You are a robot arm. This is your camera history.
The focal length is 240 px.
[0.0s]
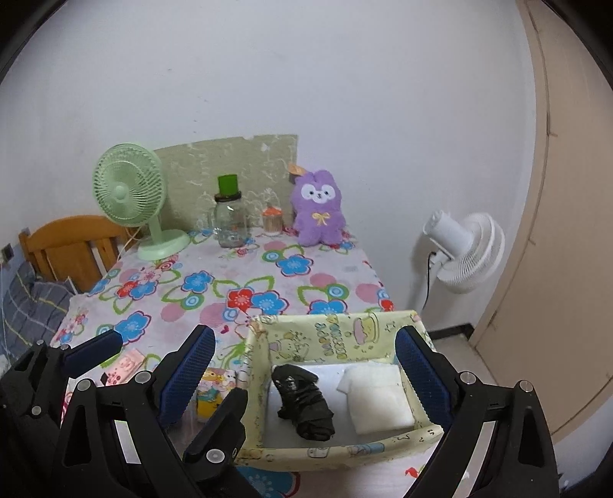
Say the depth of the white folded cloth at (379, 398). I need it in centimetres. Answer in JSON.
{"result_cm": 22.4}
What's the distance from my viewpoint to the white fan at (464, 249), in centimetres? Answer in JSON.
{"result_cm": 61.0}
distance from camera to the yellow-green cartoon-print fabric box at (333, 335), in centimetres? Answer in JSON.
{"result_cm": 26.6}
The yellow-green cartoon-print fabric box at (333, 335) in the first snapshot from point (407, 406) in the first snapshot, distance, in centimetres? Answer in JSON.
{"result_cm": 12.8}
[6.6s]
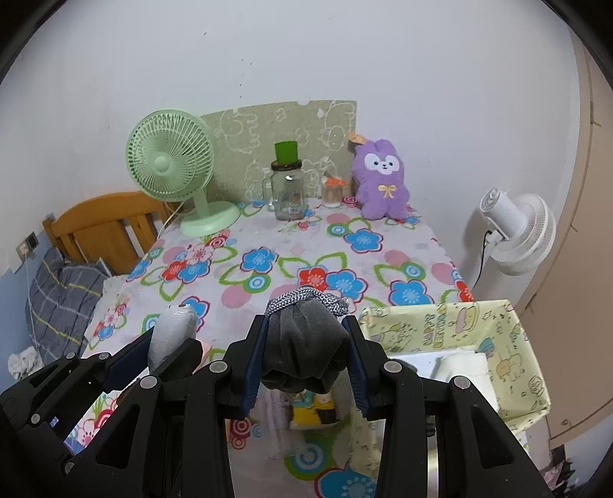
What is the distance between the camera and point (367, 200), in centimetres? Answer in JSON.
{"result_cm": 53.8}
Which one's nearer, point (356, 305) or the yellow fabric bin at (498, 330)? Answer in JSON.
{"result": "yellow fabric bin at (498, 330)"}
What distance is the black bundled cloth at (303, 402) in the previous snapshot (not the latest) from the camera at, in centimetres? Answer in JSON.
{"result_cm": 22.2}
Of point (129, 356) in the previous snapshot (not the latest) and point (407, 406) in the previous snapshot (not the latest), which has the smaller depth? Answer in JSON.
{"result": "point (407, 406) in the previous snapshot (not the latest)"}
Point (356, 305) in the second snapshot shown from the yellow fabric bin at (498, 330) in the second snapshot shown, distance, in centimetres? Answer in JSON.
{"result_cm": 21.5}
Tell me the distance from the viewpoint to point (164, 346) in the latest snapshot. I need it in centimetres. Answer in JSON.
{"result_cm": 11.2}
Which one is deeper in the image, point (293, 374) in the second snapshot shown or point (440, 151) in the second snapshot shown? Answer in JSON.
{"result": "point (440, 151) in the second snapshot shown"}
